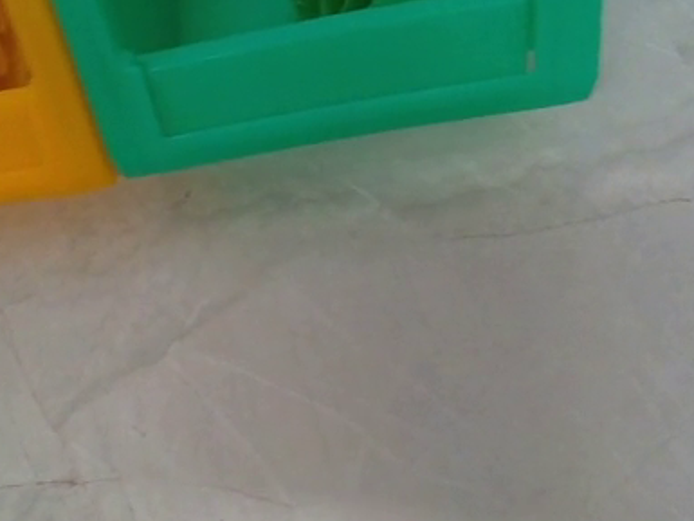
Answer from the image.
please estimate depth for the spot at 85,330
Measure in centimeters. 20.2
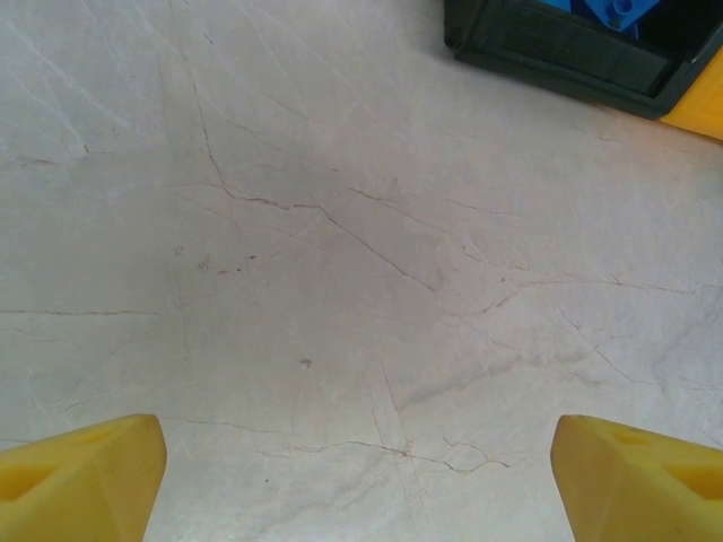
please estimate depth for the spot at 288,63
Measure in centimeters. 17.9
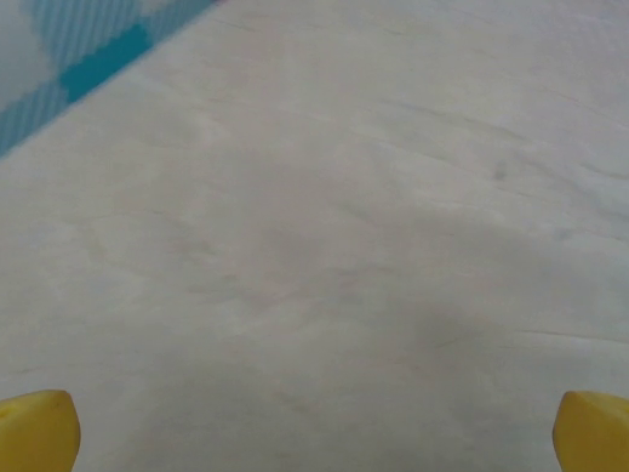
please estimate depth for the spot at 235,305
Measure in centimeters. 17.6
